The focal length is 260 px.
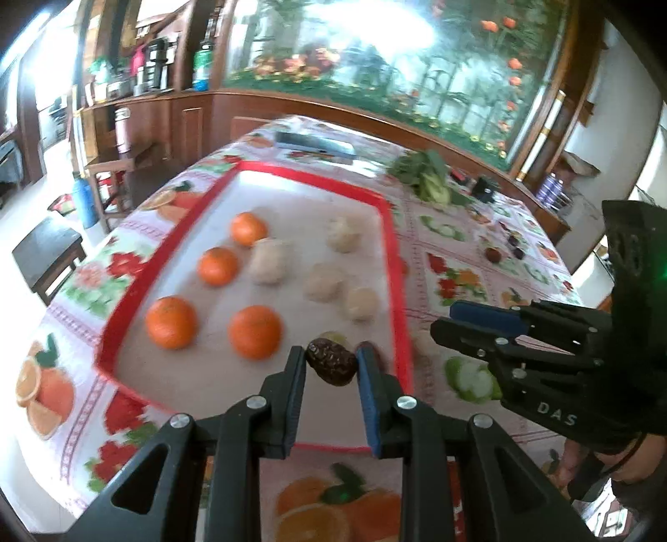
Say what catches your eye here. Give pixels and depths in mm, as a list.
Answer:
- table [458, 258]: 322 mm
- leafy greens [425, 179]: 415 mm
- red-rimmed tray [392, 233]: 263 mm
- dark wrinkled date [332, 367]: 111 mm

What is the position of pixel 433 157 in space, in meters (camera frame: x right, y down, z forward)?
(0.214, -0.269, 0.451)

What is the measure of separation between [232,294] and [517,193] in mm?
1657

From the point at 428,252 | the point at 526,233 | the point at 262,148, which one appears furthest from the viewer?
the point at 526,233

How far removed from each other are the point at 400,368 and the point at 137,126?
5.367 feet

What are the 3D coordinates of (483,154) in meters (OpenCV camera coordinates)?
(0.892, -0.776, 1.149)

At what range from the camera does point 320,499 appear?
11.3 centimetres

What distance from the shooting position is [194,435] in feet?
0.202

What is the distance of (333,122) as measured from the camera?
109.5cm

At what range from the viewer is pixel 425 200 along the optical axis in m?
0.415

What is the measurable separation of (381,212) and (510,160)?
1.482 metres

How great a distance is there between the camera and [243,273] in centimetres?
21.0

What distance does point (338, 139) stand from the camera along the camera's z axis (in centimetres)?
52.5

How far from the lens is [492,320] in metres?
0.144

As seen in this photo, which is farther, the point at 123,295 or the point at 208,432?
the point at 123,295

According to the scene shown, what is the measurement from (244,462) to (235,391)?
0.106m

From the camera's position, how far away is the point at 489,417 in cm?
6.3

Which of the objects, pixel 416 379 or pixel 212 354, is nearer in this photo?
pixel 212 354
